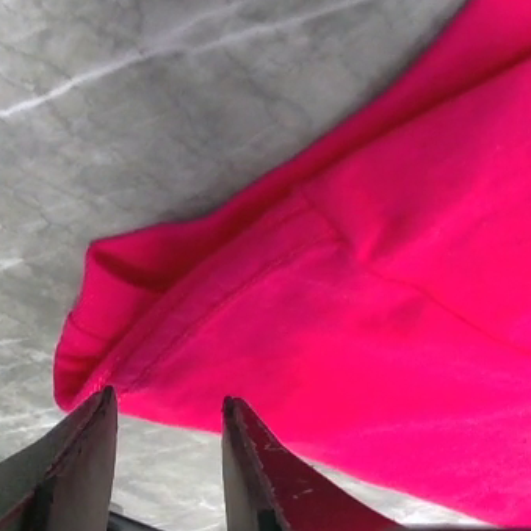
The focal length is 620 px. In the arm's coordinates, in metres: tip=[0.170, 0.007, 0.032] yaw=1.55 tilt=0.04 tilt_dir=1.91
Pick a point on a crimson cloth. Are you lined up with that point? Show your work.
Crimson cloth: pixel (448, 299)
Going straight down, the gripper lands at: (169, 343)
Error right in the picture ≈ 0.069 m
Error up in the picture ≈ 0.017 m
Picture right, in the arm's axes = (cos(yaw), sin(yaw)) = (cos(1.55), sin(1.55)) = (0.021, 1.000)
Picture up, in the arm's axes = (-sin(yaw), cos(yaw)) = (-1.000, 0.021)
Move = error right × picture right + error up × picture up = 0.069 × (0.021, 1.000) + 0.017 × (-1.000, 0.021) = (-0.016, 0.069) m
Target = tip + move = (0.170, 0.007) + (-0.016, 0.069) = (0.154, 0.076) m
Length of the move = √((-0.016)² + 0.069²) = 0.071 m
Lined up (within 0.02 m)? 0.071 ≥ 0.02, so no
